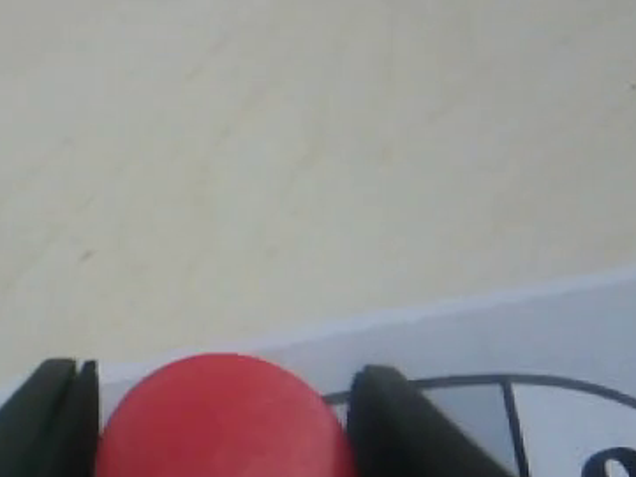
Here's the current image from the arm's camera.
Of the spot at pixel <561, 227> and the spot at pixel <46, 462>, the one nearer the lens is the spot at pixel <46, 462>.
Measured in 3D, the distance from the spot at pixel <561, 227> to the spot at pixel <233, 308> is 3.1 inches.
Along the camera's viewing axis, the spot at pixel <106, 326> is 6.6 inches out.
